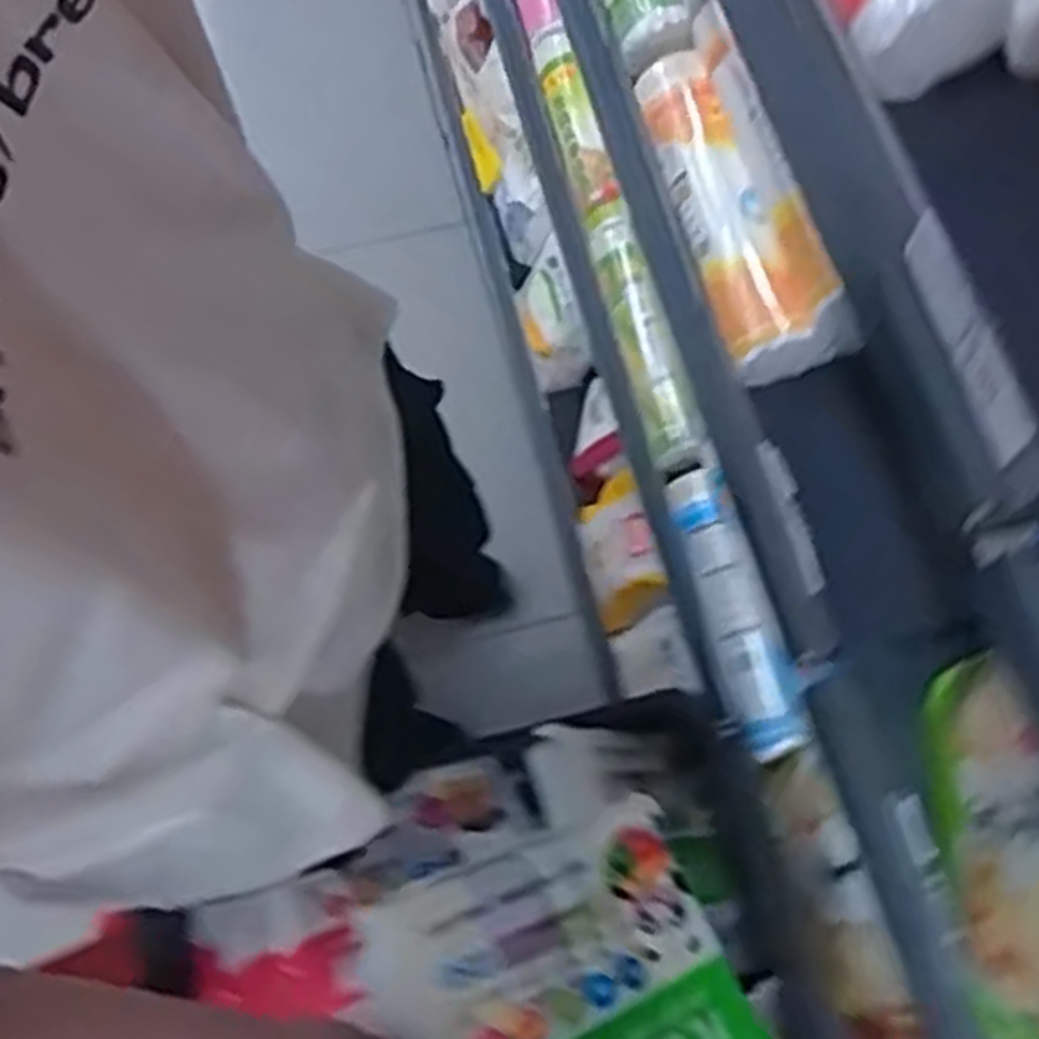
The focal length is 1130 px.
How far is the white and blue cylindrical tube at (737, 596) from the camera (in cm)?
95.8
